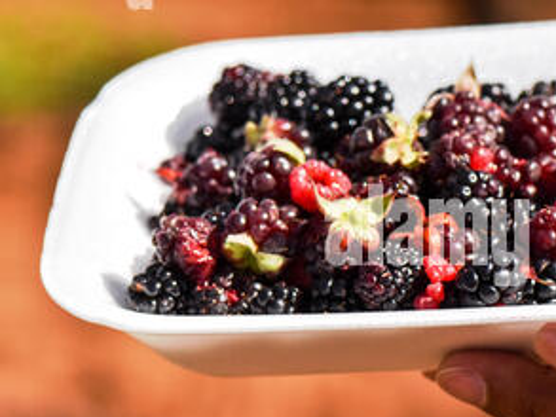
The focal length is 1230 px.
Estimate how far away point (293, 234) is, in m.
0.30
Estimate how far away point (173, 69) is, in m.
0.36
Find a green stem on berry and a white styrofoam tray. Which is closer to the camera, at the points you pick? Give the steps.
Green stem on berry: at (251, 254), depth ≈ 30.0 cm
White styrofoam tray: at (412, 63), depth ≈ 36.1 cm
Comparison: 30.0 < 36.1
Closer to the camera: green stem on berry
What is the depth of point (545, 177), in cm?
31.3
